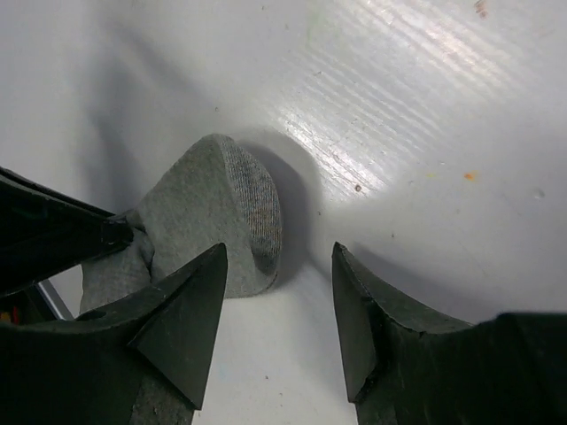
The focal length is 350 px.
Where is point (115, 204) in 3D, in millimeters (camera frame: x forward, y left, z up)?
(253, 128, 4)

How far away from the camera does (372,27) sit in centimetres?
13.3

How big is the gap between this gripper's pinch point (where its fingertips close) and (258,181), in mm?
32

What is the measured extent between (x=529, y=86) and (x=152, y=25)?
0.190 m

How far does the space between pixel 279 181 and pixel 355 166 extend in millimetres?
40

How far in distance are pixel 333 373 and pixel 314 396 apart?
0.021m

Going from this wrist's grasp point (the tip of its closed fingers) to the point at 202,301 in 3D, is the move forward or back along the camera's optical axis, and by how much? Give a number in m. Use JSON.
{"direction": "back", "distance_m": 0.040}

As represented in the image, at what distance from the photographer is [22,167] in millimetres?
329

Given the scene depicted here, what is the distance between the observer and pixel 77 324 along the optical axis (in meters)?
0.066

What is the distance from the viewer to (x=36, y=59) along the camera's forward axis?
275 mm

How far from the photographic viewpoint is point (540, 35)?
107 mm

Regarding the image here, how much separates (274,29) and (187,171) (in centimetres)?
8.1

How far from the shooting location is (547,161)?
0.366 ft

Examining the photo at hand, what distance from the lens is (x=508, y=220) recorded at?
120 millimetres

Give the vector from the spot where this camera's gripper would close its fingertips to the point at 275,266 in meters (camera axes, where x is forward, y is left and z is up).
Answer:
(0.016, 0.002, -0.008)

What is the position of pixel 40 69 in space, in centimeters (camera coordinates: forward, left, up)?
(27.6, 20.0, 11.3)

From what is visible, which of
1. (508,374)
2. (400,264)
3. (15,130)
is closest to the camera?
(508,374)

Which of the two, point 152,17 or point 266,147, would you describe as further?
point 152,17

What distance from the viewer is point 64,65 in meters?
0.256

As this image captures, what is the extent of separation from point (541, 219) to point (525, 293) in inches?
1.07

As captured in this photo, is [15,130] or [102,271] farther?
[15,130]

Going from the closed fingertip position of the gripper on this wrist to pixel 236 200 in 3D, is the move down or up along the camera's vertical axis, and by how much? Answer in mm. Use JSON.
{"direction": "up", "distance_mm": 23}

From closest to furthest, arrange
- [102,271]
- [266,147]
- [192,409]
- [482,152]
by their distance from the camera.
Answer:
[192,409] → [482,152] → [266,147] → [102,271]

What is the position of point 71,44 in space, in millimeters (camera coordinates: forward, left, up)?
(245, 156, 118)

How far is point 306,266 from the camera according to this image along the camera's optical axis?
0.171m

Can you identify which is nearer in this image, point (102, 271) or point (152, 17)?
point (152, 17)

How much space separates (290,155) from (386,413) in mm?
117
